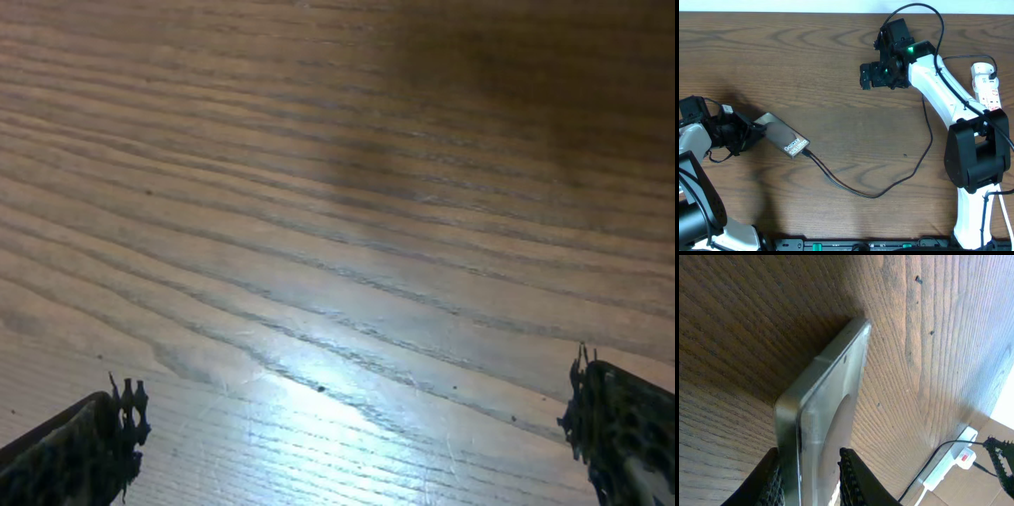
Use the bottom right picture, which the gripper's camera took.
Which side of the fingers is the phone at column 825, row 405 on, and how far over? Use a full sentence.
The left-right offset of the phone at column 825, row 405 with respect to the end effector is 0.3 cm to the right.
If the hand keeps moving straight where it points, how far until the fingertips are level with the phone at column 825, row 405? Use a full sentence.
The axial distance from the jaws to the phone at column 825, row 405 is 1.3 cm.
